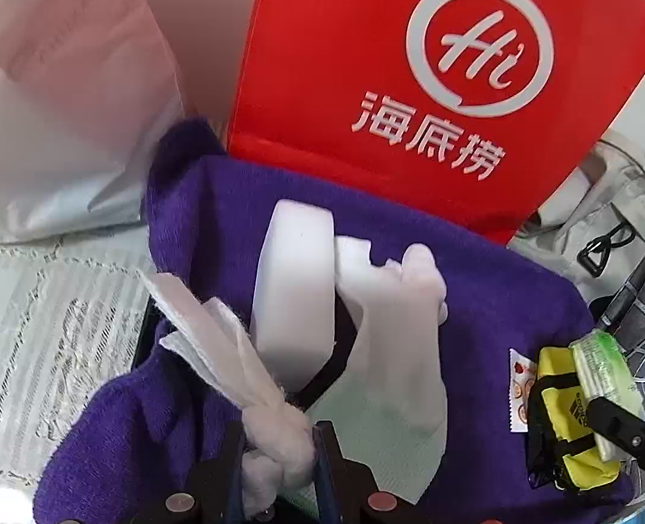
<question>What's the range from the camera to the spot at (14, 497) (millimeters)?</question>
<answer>It's 94 mm away.</answer>
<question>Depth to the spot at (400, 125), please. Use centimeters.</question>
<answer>Roughly 20.0 cm.</answer>
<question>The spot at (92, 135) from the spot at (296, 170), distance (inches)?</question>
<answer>Roughly 4.8 in in a straight line.</answer>
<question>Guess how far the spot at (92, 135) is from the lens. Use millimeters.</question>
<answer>Roughly 140 mm.</answer>
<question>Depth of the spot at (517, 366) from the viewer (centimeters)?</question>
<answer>The depth is 23.8 cm.</answer>
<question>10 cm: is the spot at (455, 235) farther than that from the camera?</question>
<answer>Yes</answer>
